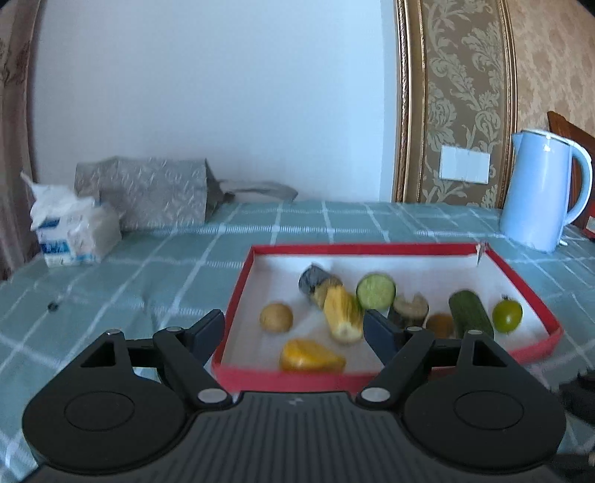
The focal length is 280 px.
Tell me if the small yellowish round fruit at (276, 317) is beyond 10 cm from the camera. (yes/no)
Yes
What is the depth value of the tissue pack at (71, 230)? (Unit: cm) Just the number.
32.0
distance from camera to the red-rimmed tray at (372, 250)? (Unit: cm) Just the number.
33.6
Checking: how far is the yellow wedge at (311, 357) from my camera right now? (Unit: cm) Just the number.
18.2
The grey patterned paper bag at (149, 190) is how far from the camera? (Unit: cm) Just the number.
44.5
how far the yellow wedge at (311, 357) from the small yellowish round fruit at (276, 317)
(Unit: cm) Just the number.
5.9
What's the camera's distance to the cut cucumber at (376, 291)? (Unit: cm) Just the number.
22.1
